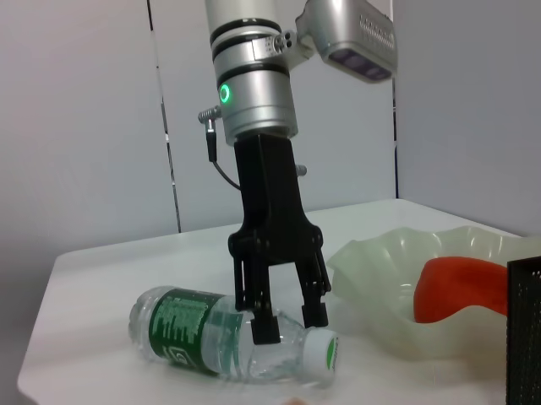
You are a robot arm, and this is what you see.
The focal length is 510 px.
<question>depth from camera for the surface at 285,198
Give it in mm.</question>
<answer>352 millimetres</answer>
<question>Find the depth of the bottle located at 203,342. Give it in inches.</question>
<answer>15.3 inches</answer>
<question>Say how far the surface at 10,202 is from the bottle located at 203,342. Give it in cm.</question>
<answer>53.9 centimetres</answer>
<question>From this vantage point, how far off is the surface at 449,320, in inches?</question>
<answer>13.9 inches</answer>
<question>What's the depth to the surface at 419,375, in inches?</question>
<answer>15.2 inches</answer>
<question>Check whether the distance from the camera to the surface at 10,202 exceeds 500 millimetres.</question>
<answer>Yep</answer>
